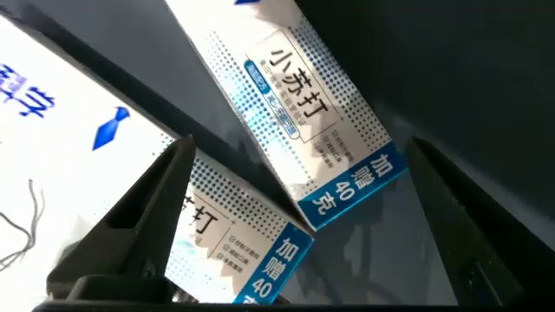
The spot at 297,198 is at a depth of 139mm.
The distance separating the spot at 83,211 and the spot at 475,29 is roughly 263mm.
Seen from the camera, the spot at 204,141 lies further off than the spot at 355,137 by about 44mm.
